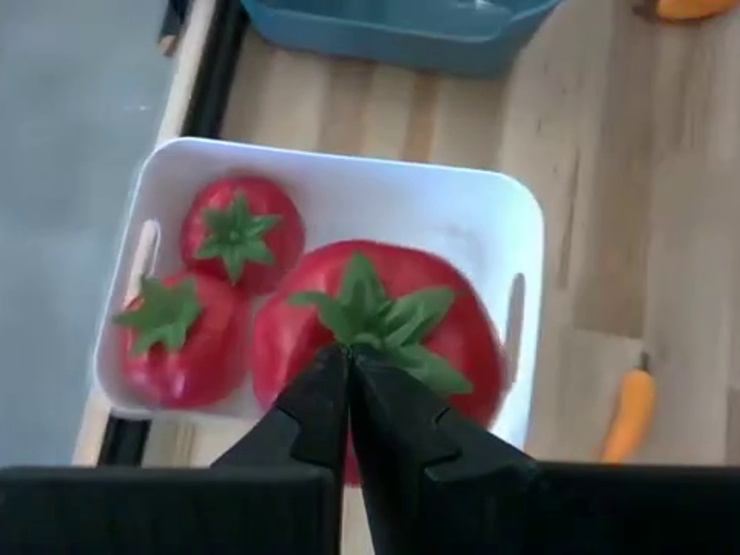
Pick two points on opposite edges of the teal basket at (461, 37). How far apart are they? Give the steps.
Physical span: about 15.9 cm
Opposite edges: (265, 38), (531, 38)
Span in the image = 531 - 265 = 266 px
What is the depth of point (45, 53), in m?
1.400
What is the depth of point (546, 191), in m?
0.296
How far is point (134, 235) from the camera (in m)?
0.238
